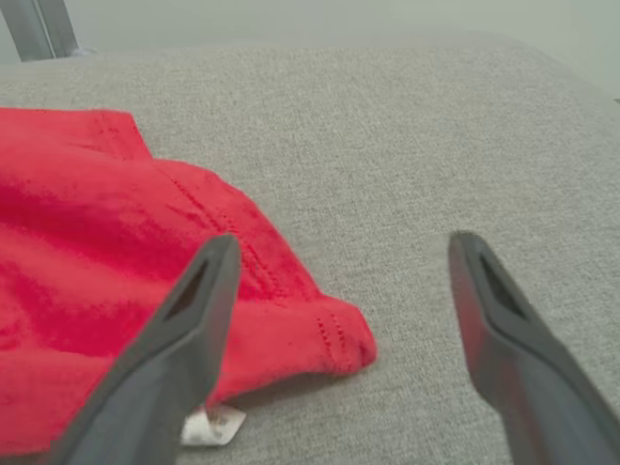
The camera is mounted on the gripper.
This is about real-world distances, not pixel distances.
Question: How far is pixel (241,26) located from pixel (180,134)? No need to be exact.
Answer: Approx. 48 cm.

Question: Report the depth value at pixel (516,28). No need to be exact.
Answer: Approx. 77 cm.

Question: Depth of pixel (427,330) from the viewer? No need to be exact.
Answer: Approx. 18 cm.

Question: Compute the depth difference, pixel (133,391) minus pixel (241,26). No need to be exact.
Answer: Approx. -63 cm.

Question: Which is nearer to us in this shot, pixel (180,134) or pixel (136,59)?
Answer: Pixel (180,134).

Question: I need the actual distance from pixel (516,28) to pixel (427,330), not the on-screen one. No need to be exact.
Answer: Approx. 73 cm.

